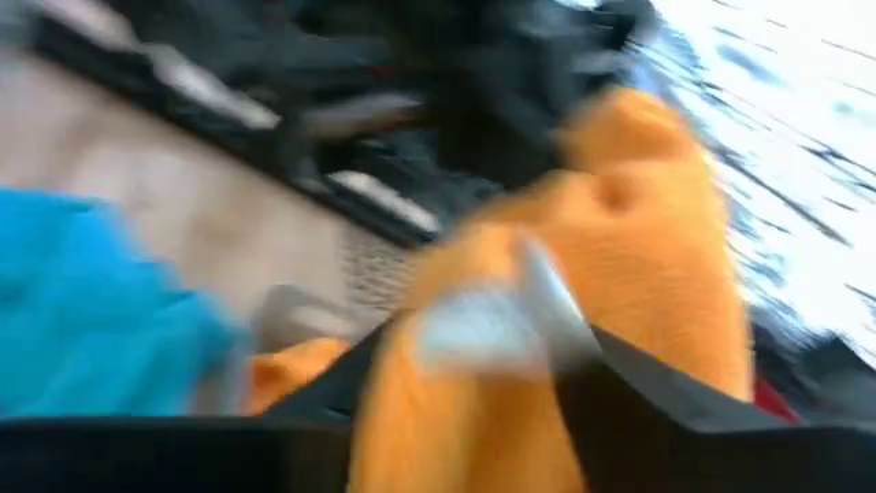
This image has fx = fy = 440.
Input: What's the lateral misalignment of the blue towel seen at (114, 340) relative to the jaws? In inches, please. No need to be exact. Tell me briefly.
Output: Roughly 8 inches to the left.
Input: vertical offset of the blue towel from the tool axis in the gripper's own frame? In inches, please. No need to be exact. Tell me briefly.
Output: 3 inches down in the tool frame.
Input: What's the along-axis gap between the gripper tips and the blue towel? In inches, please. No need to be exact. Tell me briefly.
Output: Around 5 inches to go.
